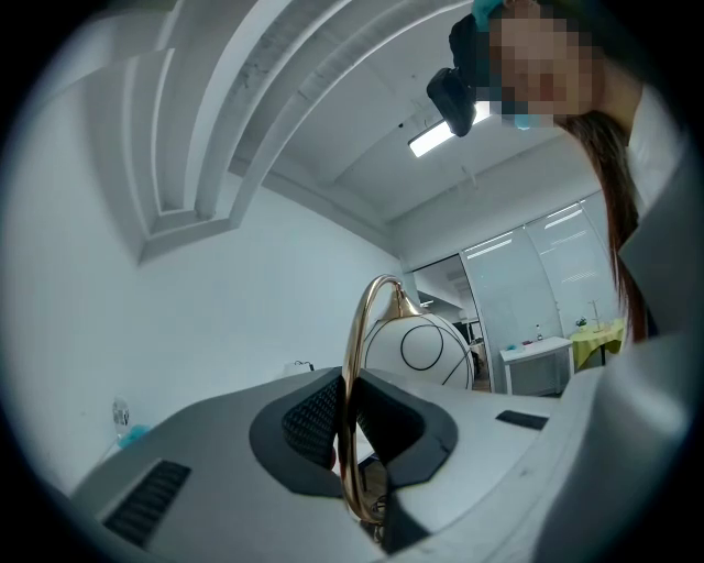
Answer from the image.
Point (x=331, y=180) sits 2.11m from the camera.
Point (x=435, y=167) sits 2.13m from the camera.
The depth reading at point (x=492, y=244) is 2.07m.
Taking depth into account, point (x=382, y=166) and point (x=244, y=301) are 2.44m apart.
